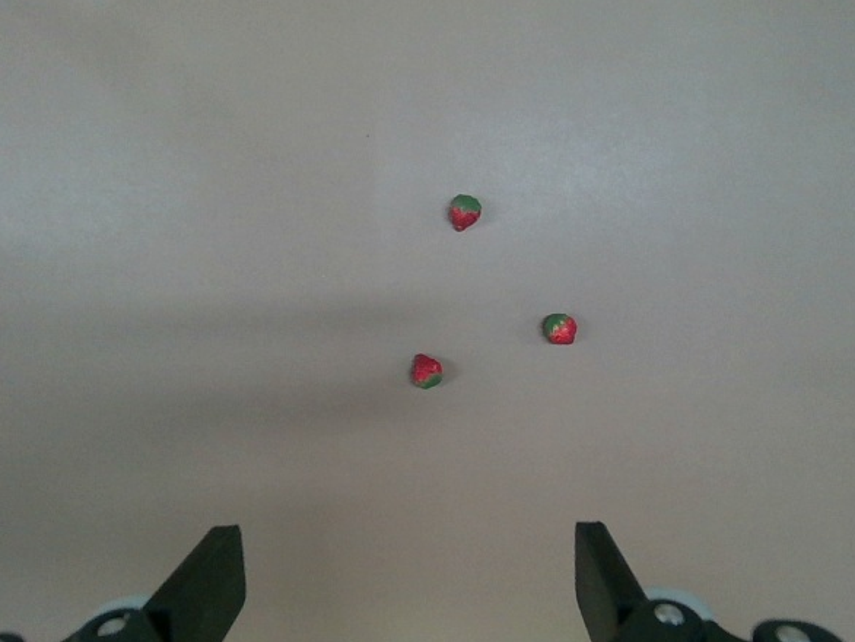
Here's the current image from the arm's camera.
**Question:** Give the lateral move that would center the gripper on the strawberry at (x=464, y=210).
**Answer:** 3.3 cm to the right

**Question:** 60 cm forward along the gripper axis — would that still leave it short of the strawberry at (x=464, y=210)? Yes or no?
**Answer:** No

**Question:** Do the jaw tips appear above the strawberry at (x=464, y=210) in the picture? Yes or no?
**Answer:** No

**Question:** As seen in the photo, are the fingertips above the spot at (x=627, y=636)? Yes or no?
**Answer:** Yes

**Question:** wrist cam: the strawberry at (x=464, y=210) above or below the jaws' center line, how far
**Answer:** 12.8 cm up

